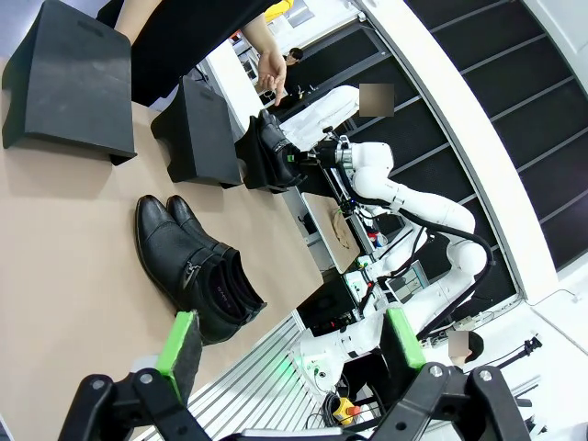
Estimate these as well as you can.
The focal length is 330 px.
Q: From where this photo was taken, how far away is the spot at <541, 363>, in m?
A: The spot at <541, 363> lies at roughly 2.552 m from the camera.
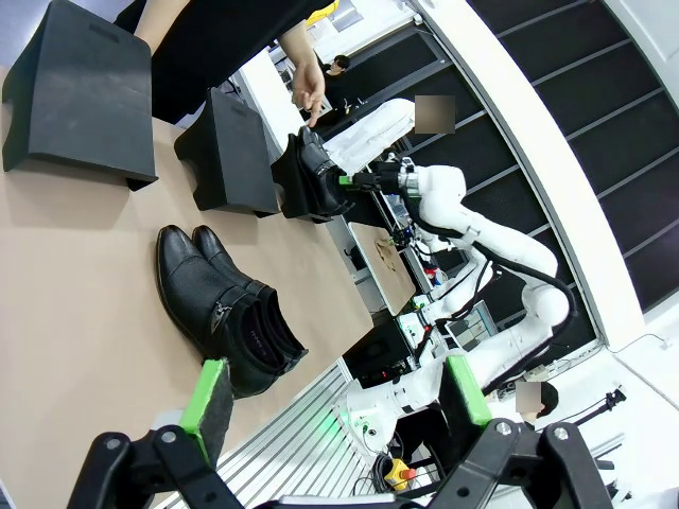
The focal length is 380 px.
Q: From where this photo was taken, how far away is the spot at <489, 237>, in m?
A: The spot at <489, 237> lies at roughly 0.906 m from the camera.
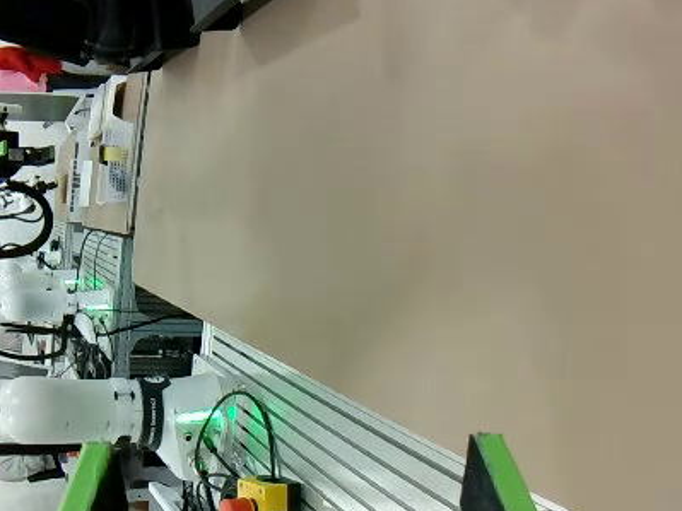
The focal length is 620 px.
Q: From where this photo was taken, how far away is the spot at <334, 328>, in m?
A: The spot at <334, 328> lies at roughly 0.500 m from the camera.
